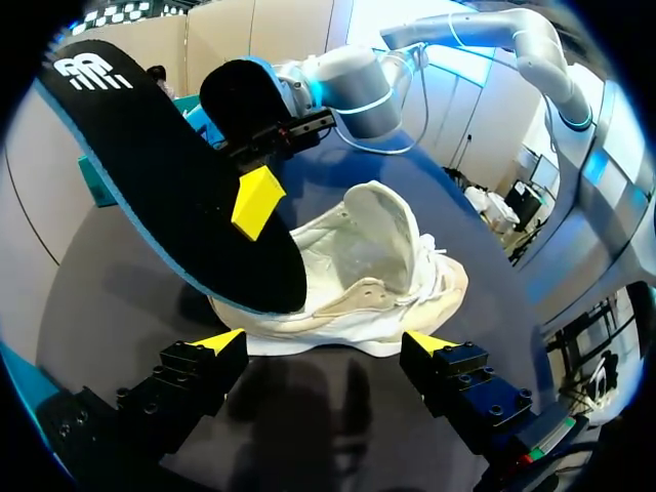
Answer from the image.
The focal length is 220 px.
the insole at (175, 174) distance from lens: 3 in
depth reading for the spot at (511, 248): 67 in
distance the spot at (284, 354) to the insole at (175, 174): 7 in
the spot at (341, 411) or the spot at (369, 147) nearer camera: the spot at (341, 411)
